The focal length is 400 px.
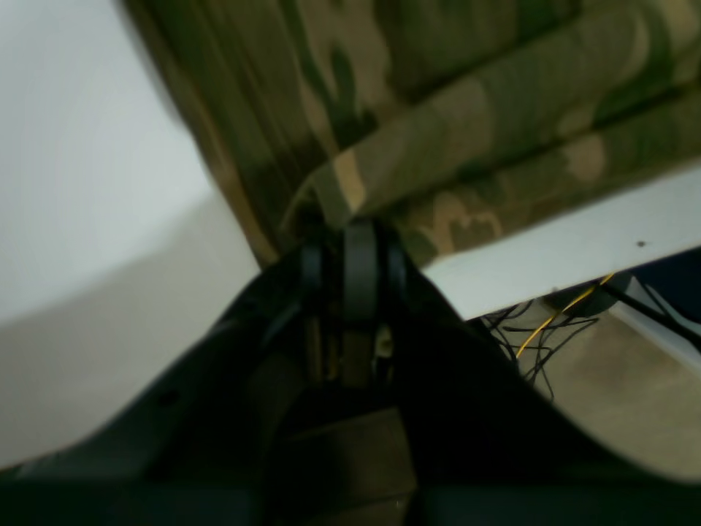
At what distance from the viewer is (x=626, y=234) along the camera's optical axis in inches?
7.15

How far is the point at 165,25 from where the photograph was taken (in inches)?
5.40

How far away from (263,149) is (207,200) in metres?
0.03

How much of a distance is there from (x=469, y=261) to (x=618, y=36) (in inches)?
3.94

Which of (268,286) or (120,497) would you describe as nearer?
(120,497)

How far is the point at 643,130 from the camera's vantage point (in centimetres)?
15.6

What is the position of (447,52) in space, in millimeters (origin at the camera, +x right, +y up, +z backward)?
(35, 75, -143)

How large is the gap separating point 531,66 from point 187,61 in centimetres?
12.4

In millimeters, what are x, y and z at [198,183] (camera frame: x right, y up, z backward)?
(-62, 32, -160)

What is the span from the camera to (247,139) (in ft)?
0.51

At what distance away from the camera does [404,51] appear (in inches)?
5.60

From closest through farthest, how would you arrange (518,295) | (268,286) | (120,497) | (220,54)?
(120,497), (268,286), (220,54), (518,295)

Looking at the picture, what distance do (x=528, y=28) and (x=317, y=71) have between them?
7.7cm

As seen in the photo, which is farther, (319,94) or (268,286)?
(319,94)

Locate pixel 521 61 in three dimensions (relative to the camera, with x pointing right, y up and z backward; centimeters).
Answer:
(6.1, 7.2, -14.2)

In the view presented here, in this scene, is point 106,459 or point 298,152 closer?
point 106,459

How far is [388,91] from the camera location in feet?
0.48

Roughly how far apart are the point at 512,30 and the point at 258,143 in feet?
0.33

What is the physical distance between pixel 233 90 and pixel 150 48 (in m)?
0.03

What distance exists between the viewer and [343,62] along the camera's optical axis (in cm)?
14.3

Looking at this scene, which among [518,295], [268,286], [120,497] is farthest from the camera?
[518,295]

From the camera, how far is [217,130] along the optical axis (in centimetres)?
15.3

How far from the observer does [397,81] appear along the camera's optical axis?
146mm
